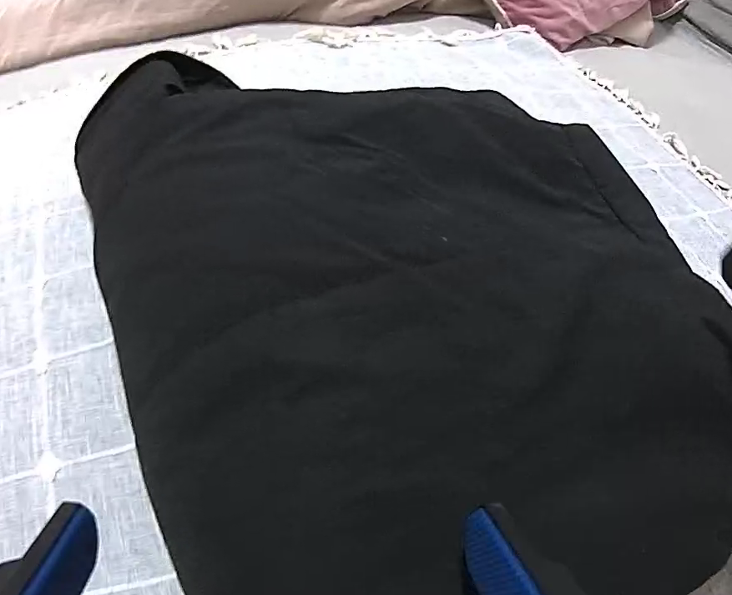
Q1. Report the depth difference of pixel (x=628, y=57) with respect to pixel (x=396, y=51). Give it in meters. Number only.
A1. 0.136

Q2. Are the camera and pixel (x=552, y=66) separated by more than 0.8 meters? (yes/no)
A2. no

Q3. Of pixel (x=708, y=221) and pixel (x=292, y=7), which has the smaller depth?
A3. pixel (x=708, y=221)

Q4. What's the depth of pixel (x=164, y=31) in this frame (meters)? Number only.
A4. 0.569

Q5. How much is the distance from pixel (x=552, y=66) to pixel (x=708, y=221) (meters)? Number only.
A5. 0.303

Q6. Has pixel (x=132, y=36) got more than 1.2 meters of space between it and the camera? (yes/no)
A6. no

